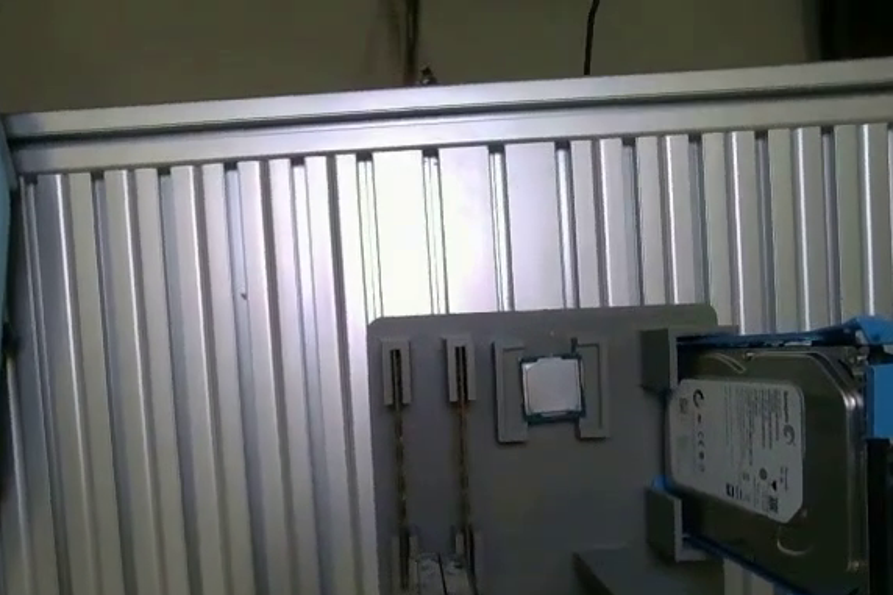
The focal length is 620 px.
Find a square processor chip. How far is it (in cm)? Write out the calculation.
Position in the image: (550, 389)
Endpoints: (551, 356), (551, 419)
Size in pixels = 419 − 356 = 63 px
Actual size ≈ 3.6 cm
Depth = focal length × actual size ÷ size in pixels = 620 × 3.6 ÷ 63 = 35.4 cm
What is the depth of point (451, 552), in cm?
36.3
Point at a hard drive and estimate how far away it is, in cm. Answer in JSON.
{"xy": [768, 453], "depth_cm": 26.4}
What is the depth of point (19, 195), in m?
0.36
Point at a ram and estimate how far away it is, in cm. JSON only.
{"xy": [397, 459], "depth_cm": 36.1}
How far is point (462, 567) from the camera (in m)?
0.35
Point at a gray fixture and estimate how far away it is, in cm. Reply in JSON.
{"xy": [519, 517], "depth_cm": 36.4}
